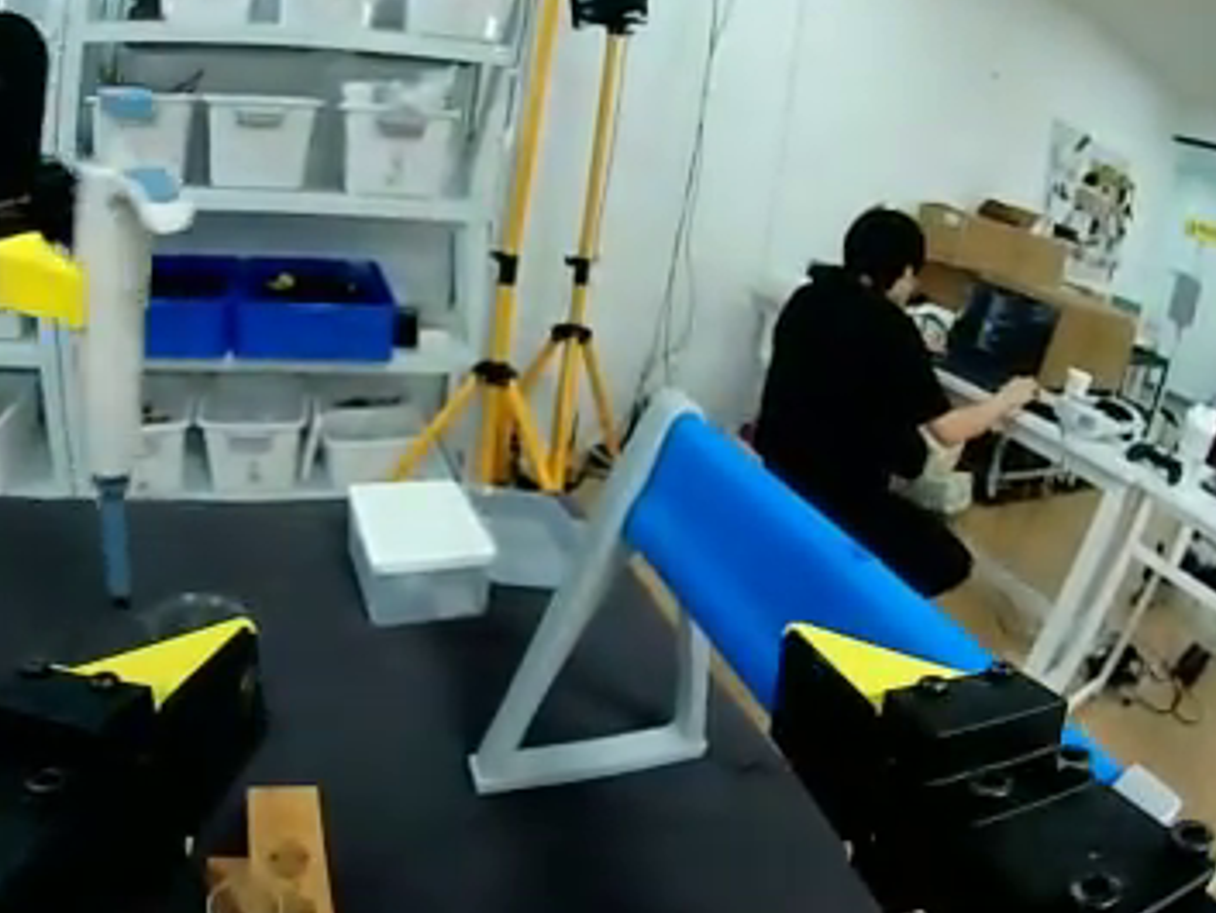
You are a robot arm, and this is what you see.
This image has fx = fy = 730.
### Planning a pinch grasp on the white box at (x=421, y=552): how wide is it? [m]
It measures about 0.114 metres.

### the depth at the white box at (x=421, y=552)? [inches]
The camera is 22.3 inches from the white box at (x=421, y=552).

